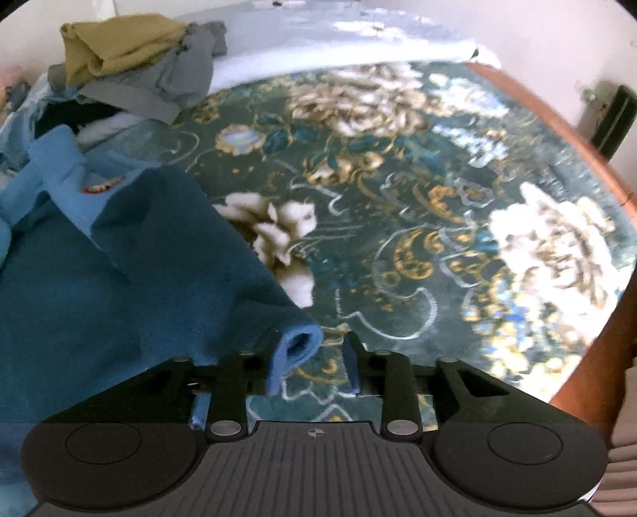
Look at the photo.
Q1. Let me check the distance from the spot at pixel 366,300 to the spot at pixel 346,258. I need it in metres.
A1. 0.046 metres.

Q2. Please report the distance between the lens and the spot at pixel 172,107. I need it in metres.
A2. 0.395 metres.

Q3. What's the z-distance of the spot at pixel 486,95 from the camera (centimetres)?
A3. 51.4 centimetres.

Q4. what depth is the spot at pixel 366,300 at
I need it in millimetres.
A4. 261 millimetres.

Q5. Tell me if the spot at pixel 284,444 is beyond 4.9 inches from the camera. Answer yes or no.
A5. No.

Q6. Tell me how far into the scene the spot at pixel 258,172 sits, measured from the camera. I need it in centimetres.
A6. 34.4 centimetres.

